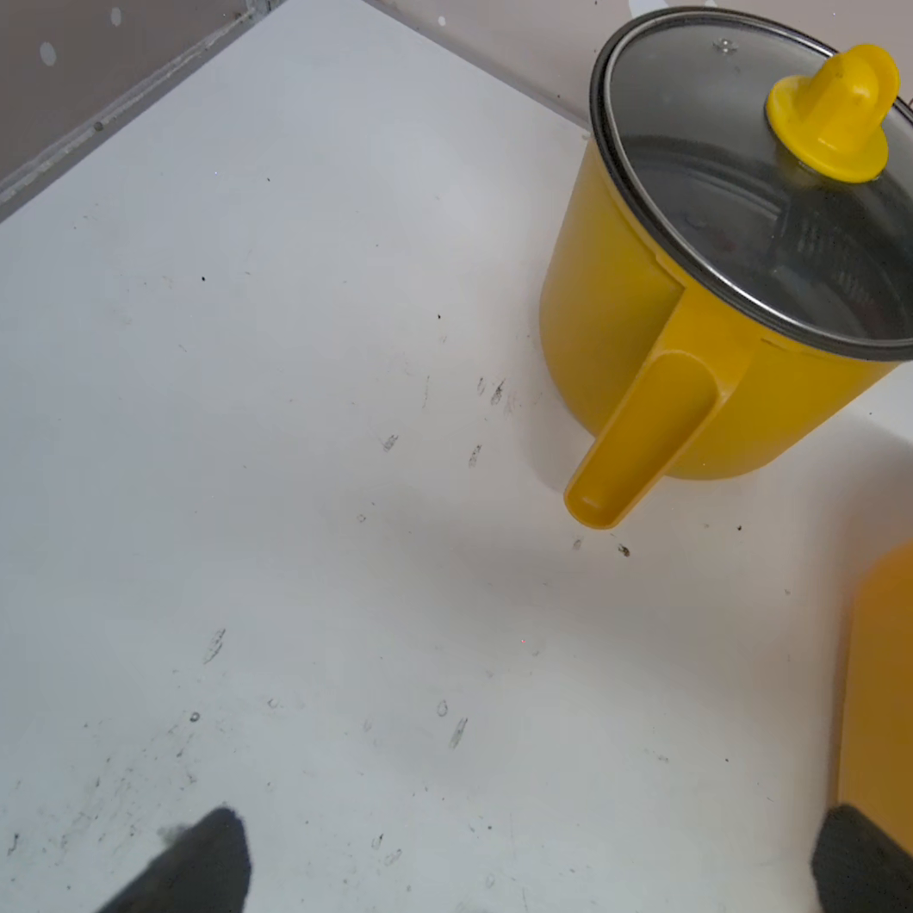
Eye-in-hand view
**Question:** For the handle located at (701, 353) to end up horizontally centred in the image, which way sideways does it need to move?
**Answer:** left

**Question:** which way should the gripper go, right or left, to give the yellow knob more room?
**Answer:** left

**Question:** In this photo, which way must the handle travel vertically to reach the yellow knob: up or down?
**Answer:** up

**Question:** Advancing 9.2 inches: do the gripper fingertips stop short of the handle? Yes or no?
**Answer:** No.

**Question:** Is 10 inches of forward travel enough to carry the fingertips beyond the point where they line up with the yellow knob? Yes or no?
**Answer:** Yes.

